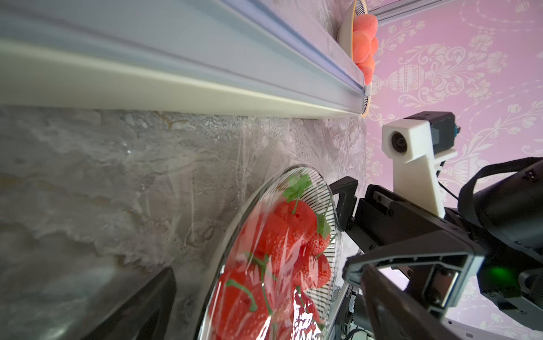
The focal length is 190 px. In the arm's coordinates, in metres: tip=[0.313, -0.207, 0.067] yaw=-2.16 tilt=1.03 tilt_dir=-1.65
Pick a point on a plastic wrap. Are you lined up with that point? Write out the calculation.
Plastic wrap: pixel (272, 288)
Where the gripper would land, going straight down: (201, 246)
Error right in the image ~ 0.020 m
Error up in the image ~ -0.021 m
Image right, in the arm's axes = (cos(yaw), sin(yaw)) = (cos(-2.16), sin(-2.16)) = (-0.556, -0.831)
Image up, in the arm's axes = (-sin(yaw), cos(yaw)) = (0.831, -0.556)
Move = error right * image right + error up * image up = 0.020 * (-0.556, -0.831) + (-0.021) * (0.831, -0.556) = (-0.029, -0.005) m
New position = tip + move = (0.313, -0.207) + (-0.029, -0.005) = (0.284, -0.212) m
Length of the move = sqrt((-0.029)**2 + (-0.005)**2) = 0.029 m
Lined up (within 0.02 m)? 0.029 >= 0.02, so no
